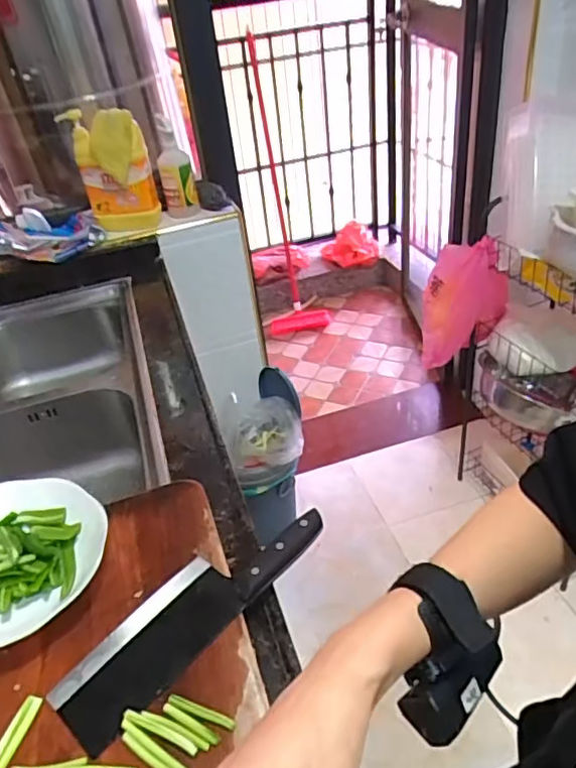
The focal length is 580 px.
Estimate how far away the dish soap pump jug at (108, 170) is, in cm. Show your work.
Opposite edges: (96, 108), (144, 231)
True size across the line of sight ~ 29.8 cm
Size in pixels = sqrt((144 - 96)**2 + (231 - 108)**2) = 132 px
Depth = focal length * true size / size in pixels = 580 * 29.8 / 132 = 130.9 cm
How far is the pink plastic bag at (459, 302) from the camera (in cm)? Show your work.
Opposite edges: (447, 244), (447, 363)
True size across the line of sight ~ 28.9 cm
Size in pixels = 363 - 244 = 119 px
Depth = focal length * true size / size in pixels = 580 * 28.9 / 119 = 140.9 cm
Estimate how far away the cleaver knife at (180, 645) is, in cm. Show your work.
Opposite edges: (76, 740), (315, 509)
True size across the line of sight ~ 32.2 cm
Size in pixels = sqrt((315 - 76)**2 + (740 - 509)**2) = 332 px
Depth = focal length * true size / size in pixels = 580 * 32.2 / 332 = 56.3 cm
